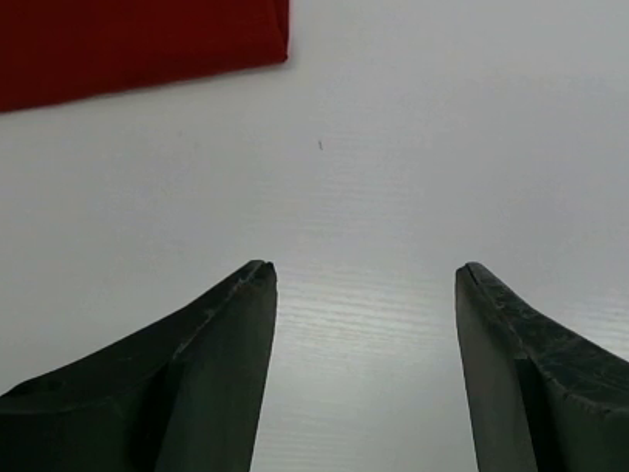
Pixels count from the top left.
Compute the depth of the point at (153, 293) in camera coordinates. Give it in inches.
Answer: About 15.1 inches from the camera.
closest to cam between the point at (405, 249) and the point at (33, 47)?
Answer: The point at (405, 249) is in front.
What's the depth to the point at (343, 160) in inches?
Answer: Approximately 15.0 inches.
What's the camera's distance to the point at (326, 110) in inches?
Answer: That's 15.4 inches.
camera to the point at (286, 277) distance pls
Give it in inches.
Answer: Roughly 14.6 inches.
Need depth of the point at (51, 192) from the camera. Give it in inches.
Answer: It's about 16.1 inches away.
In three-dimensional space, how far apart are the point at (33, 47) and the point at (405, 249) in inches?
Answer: 11.1 inches
